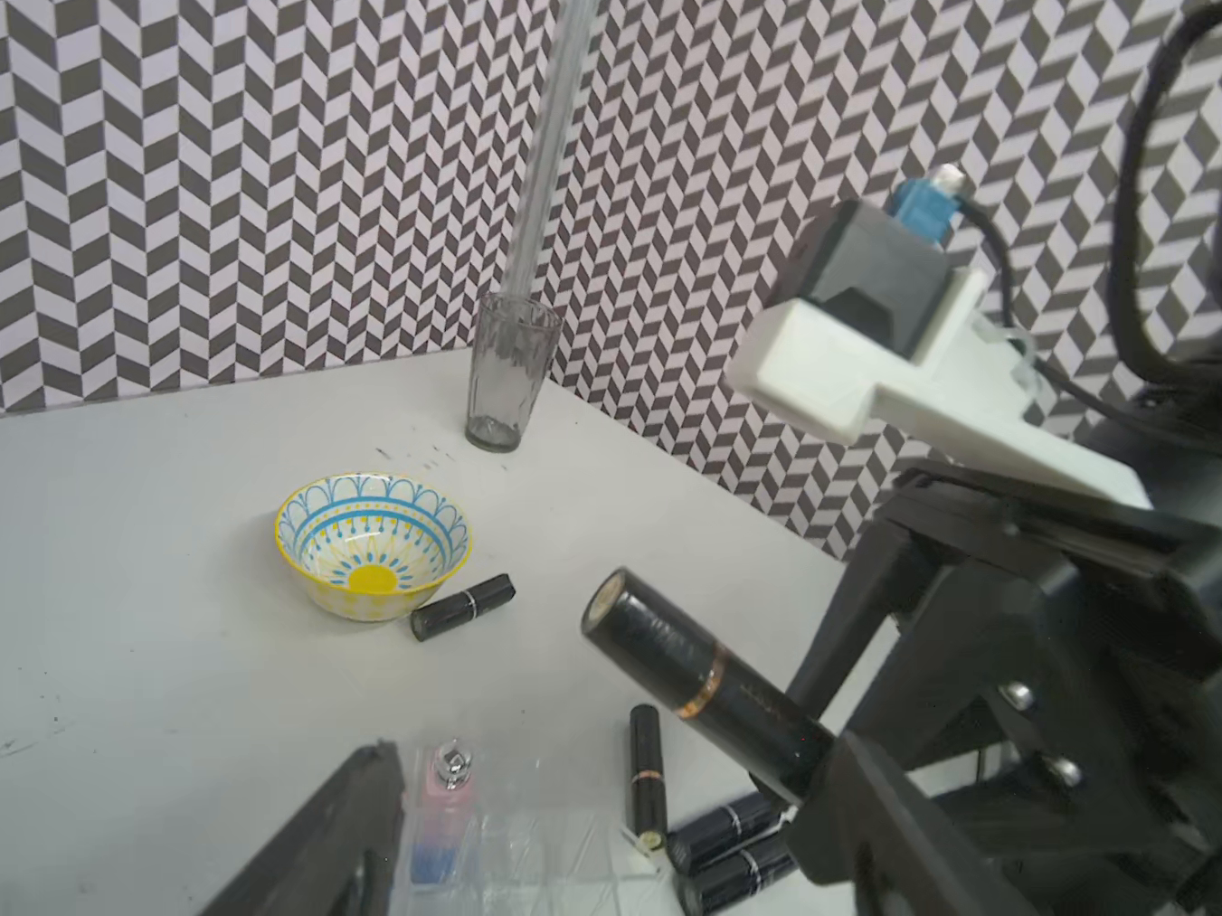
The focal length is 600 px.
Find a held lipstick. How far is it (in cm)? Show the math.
Location: (696, 677)
Endpoints: (681, 717), (735, 654)
Span in the image = √((735 - 681)² + (717 - 654)²) = 83 px
True span ≈ 1.8 cm
Depth = focal length · true span / span in the image = 600 · 1.8 / 83 = 13.0 cm
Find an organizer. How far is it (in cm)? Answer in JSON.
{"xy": [544, 855], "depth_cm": 31.2}
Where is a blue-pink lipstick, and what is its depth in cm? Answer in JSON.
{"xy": [447, 808], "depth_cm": 31.6}
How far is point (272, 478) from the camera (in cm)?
48.5
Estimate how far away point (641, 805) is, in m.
0.340
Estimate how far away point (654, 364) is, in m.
0.797
